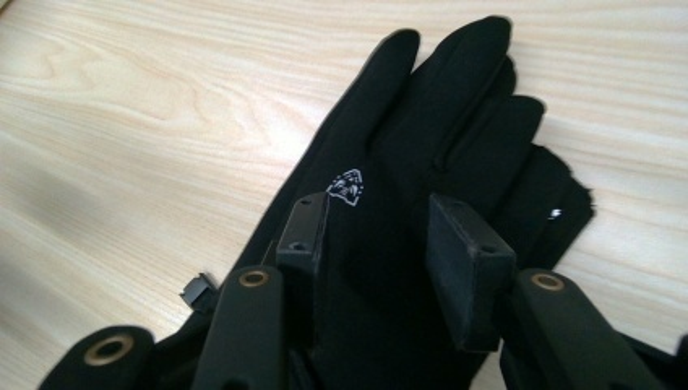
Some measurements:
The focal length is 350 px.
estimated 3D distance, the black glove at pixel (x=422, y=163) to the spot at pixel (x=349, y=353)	7.0 cm
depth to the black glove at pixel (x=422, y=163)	13.1 cm
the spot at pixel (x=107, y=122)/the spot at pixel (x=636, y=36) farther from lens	the spot at pixel (x=107, y=122)
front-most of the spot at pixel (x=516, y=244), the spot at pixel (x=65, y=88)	the spot at pixel (x=516, y=244)
